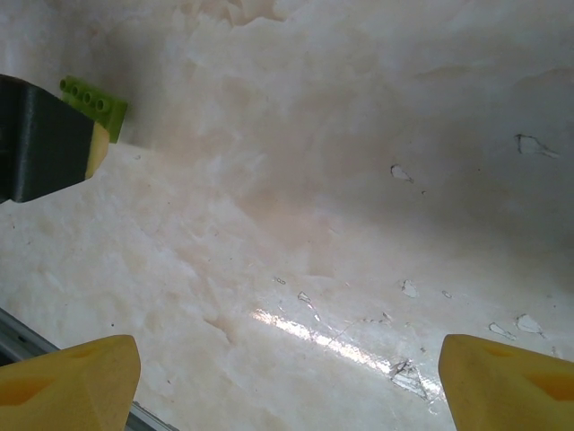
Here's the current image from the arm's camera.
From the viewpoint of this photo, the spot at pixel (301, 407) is 19 cm away.
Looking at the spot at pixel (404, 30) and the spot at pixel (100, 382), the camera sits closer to the spot at pixel (100, 382).
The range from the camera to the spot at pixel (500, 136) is 14 cm.
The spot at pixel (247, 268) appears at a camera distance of 21 cm.
